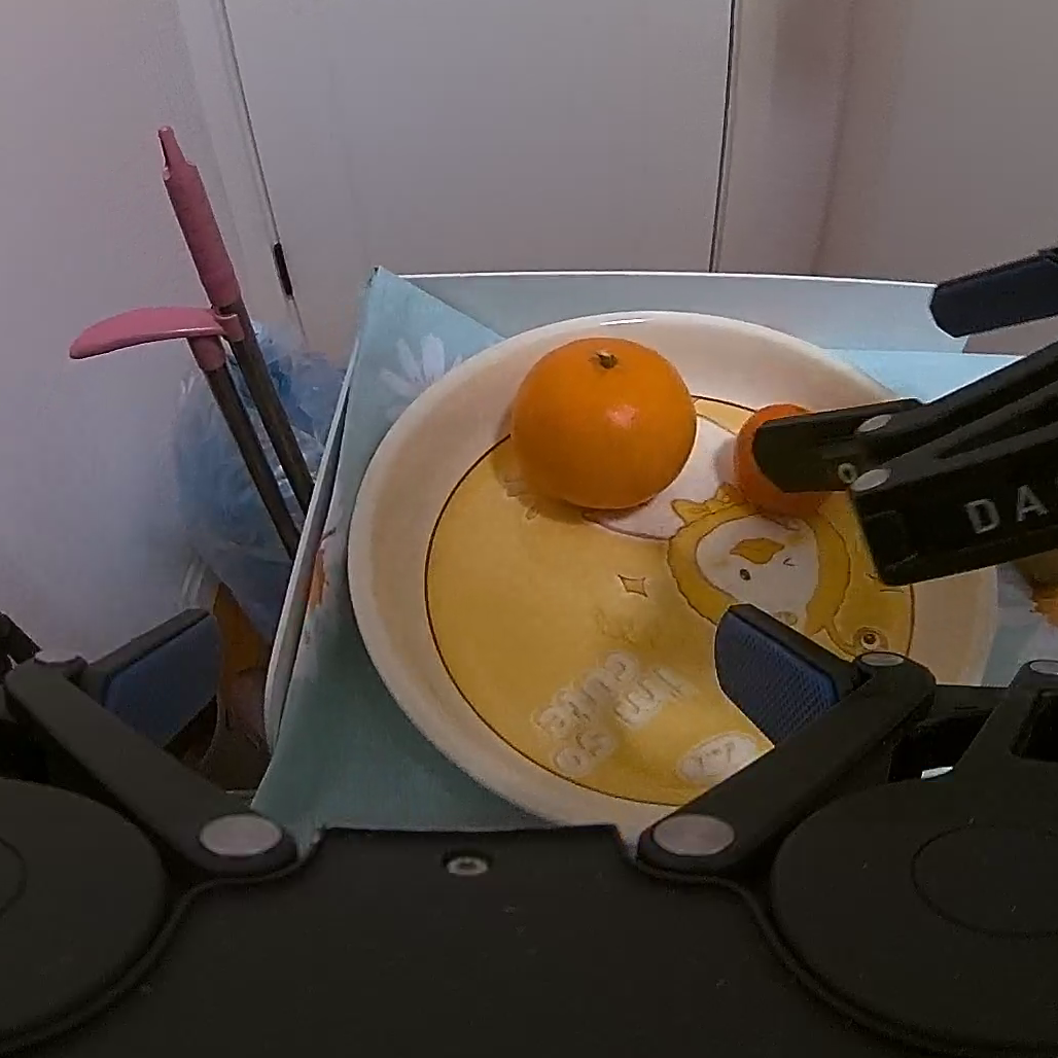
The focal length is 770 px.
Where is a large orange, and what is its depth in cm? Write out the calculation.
Pixel: (603, 424)
Edges: (513, 397), (690, 451)
Span in the image = √((690 − 513)² + (451 − 397)²) = 185 px
Actual span ≈ 6.0 cm
Distance from the camera = focal length × actual span ÷ span in the image = 770 × 6.0 ÷ 185 = 25.0 cm
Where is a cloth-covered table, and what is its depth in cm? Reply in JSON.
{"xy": [375, 748], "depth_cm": 20.1}
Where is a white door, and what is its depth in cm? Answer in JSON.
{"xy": [478, 38], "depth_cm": 102.1}
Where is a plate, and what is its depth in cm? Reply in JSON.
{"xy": [395, 512], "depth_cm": 23.9}
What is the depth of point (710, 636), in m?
0.222
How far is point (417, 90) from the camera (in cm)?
108.5
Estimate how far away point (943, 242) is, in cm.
77.6
